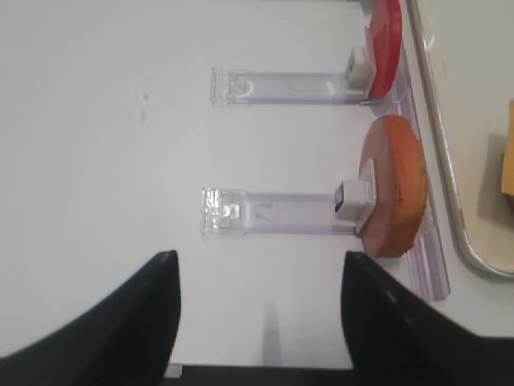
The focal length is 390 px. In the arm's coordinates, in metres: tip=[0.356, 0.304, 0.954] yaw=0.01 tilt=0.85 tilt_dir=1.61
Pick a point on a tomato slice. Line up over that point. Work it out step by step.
Tomato slice: at (385, 41)
Where the gripper would land: (267, 330)
Offset right in the image ≈ 0.099 m
Offset up in the image ≈ 0.207 m
Image right, in the arm's axes = (cos(yaw), sin(yaw)) = (cos(0.01), sin(0.01)) = (1.000, 0.010)
Image up, in the arm's axes = (-sin(yaw), cos(yaw)) = (-0.010, 1.000)
Move = offset right × image right + offset up × image up = 0.099 × (1.000, 0.010) + 0.207 × (-0.010, 1.000) = (0.097, 0.208) m
Goal = tip + move = (0.356, 0.304) + (0.097, 0.208) = (0.453, 0.512) m
Length of the move = √(0.097² + 0.208²) = 0.230 m
Already lined up (within 0.02 m)? 0.230 ≥ 0.02, so no
